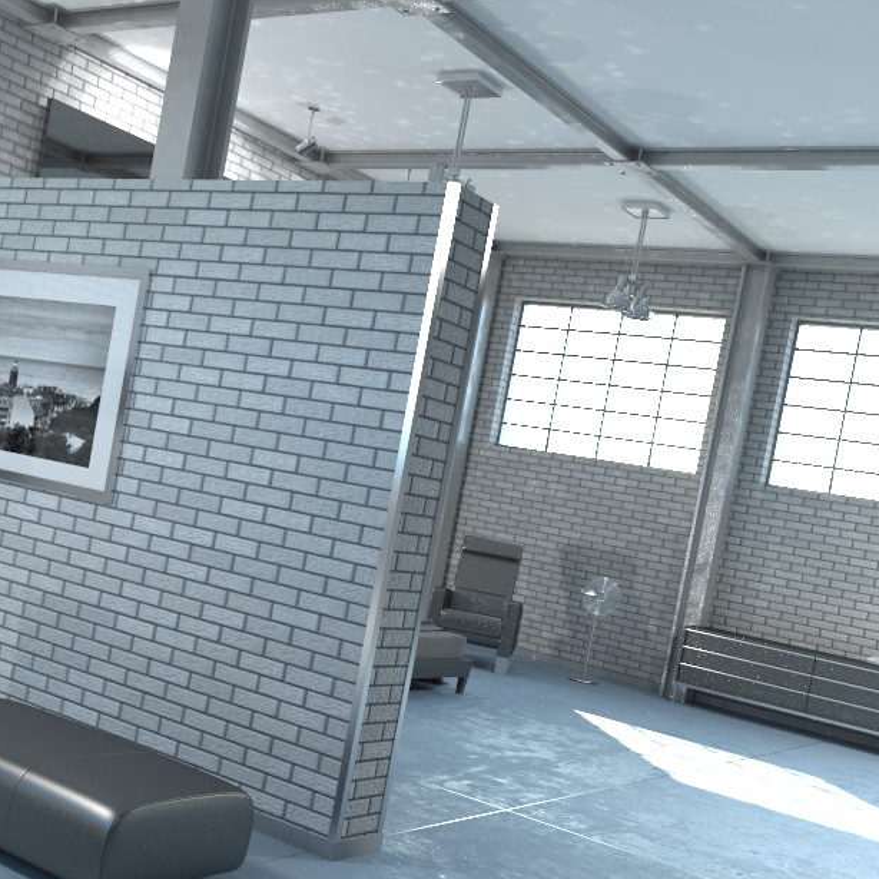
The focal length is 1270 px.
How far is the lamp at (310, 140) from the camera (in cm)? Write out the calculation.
Edges: (317, 106), (304, 157)
Real span ≈ 38.7 cm
Span in pixels = √((317 − 304)² + (157 − 106)²) = 53 px
Distance = focal length × real span / span in pixels = 1270 × 38.7 / 53 = 927.3 cm
